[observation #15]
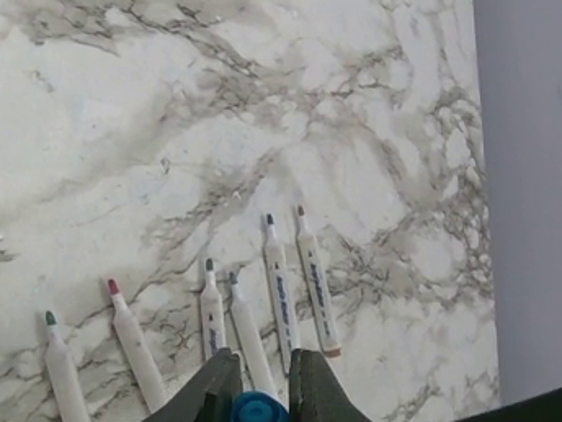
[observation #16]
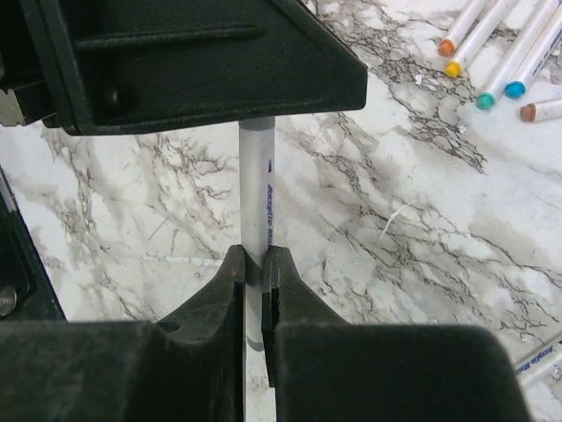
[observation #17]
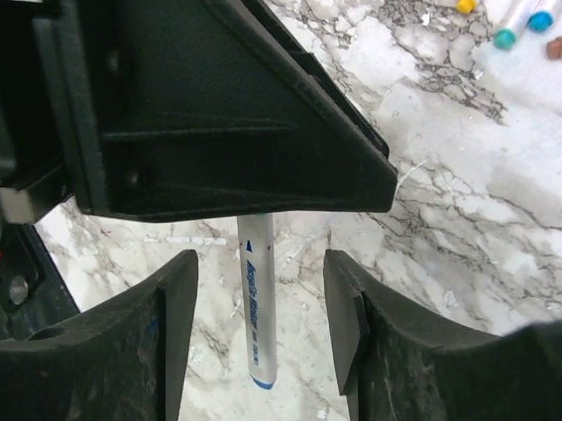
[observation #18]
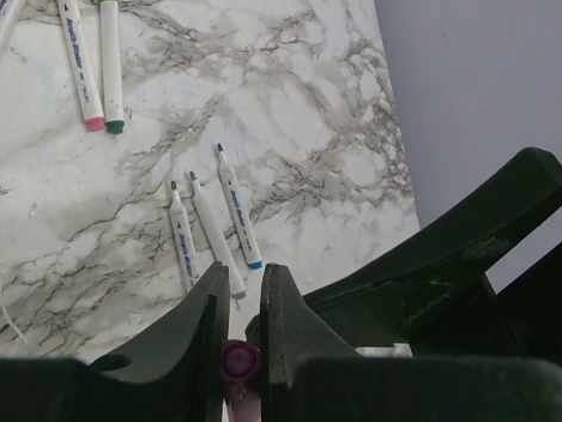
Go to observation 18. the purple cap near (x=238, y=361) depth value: 10.7 cm
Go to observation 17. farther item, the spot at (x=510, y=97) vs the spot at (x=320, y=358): The spot at (x=320, y=358)
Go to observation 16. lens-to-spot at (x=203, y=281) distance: 33.3 cm
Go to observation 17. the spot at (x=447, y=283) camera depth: 25.2 cm
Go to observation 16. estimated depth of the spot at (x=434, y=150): 28.8 cm
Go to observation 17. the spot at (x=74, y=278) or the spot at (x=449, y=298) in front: The spot at (x=449, y=298)
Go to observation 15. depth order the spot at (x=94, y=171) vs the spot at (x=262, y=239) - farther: The spot at (x=262, y=239)
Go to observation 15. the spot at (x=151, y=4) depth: 36.5 cm
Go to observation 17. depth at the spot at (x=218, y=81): 9.5 cm
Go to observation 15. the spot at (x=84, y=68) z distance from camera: 32.8 cm
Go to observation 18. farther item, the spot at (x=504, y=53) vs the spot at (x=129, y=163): The spot at (x=504, y=53)
